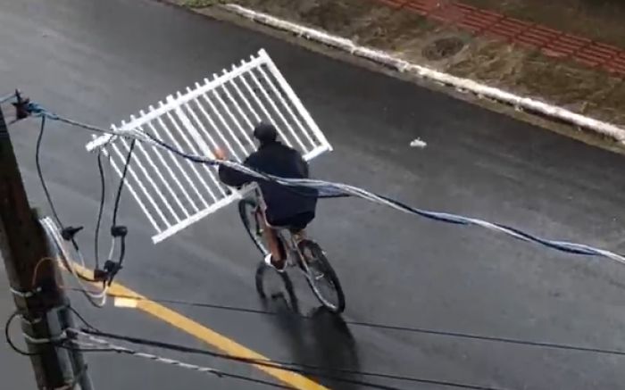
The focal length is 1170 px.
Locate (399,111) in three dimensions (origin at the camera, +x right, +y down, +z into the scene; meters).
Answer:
(0.97, -0.94, 13.03)

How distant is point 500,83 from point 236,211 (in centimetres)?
359

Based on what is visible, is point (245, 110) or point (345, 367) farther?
point (245, 110)

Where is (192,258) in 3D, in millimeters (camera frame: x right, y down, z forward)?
(-1148, 606, 11156)

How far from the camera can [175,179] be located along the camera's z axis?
11.3m

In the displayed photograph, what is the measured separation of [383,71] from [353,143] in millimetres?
1632

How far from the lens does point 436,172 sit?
11.9 meters

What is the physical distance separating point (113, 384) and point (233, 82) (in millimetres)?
4484

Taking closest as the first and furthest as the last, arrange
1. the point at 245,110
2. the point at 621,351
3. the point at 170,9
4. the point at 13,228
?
the point at 13,228
the point at 621,351
the point at 245,110
the point at 170,9

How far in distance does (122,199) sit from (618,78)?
5.63 meters

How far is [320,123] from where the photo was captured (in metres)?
12.9

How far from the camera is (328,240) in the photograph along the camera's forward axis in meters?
11.2

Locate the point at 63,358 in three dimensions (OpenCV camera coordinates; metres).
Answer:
(-1.41, 0.93, 6.62)

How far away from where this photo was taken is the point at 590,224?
432 inches

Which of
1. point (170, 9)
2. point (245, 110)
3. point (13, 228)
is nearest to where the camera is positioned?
point (13, 228)

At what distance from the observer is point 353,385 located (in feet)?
31.2

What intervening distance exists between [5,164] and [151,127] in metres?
6.83

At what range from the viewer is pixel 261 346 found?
10008 mm

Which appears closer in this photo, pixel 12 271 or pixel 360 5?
pixel 12 271

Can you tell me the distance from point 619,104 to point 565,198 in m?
1.83

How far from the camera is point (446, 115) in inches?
506

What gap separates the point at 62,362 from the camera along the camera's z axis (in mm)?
6605

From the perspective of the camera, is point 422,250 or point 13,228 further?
point 422,250
